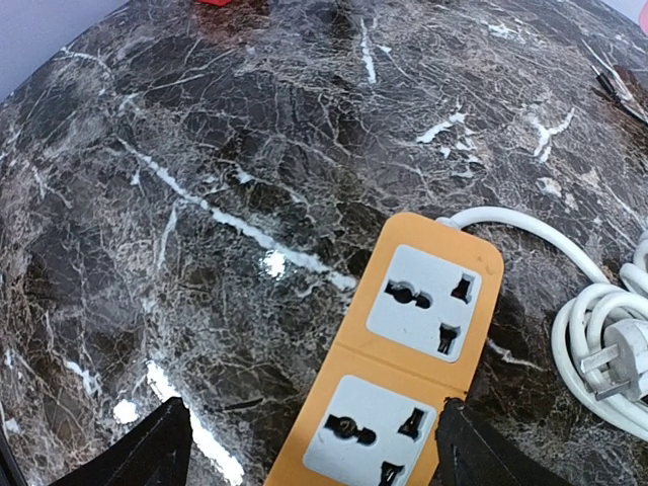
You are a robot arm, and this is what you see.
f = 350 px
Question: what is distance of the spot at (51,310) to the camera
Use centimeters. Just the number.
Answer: 15.9

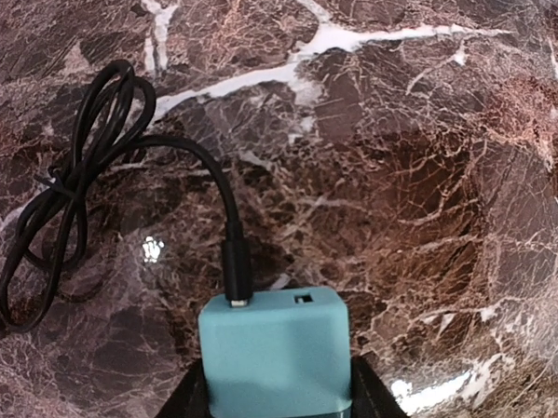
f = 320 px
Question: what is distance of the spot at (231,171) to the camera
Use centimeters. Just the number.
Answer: 10.6

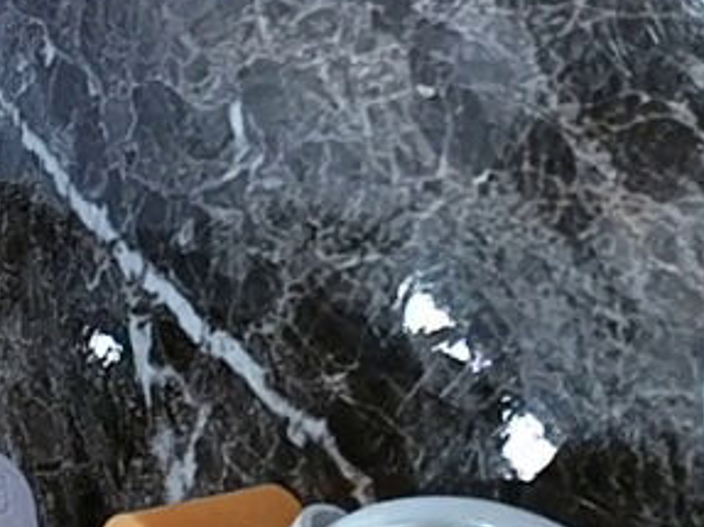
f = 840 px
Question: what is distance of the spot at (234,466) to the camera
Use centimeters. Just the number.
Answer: 15.4

